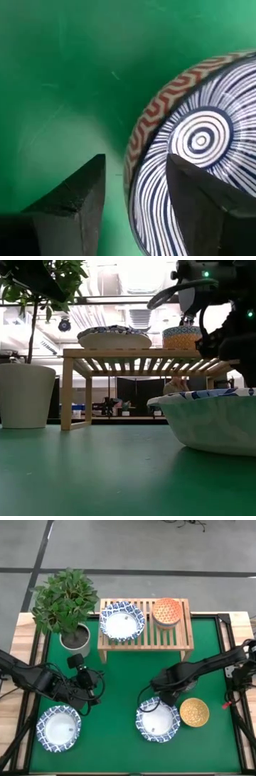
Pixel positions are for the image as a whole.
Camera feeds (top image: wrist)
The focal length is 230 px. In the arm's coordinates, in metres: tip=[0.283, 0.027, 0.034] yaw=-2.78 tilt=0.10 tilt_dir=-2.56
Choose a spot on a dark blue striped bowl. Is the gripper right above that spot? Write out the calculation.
Dark blue striped bowl: pixel (227, 148)
Where the gripper would land: (131, 141)
Offset right in the picture ≈ 0.051 m
Offset up in the picture ≈ 0.001 m
Picture right, in the arm's axes = (cos(yaw), sin(yaw)) = (cos(-2.78), sin(-2.78)) = (-0.935, -0.354)
Picture up, in the arm's axes = (-sin(yaw), cos(yaw)) = (0.354, -0.935)
Move = offset right * picture right + offset up * picture up = 0.051 * (-0.935, -0.354) + 0.001 * (0.354, -0.935) = (-0.047, -0.019) m
Target = tip + move = (0.283, 0.027) + (-0.047, -0.019) = (0.236, 0.008) m
Length of the move = sqrt((-0.047)^2 + (-0.019)^2) = 0.051 m
Lined up (within 0.02 m)? 0.051 >= 0.02, so no
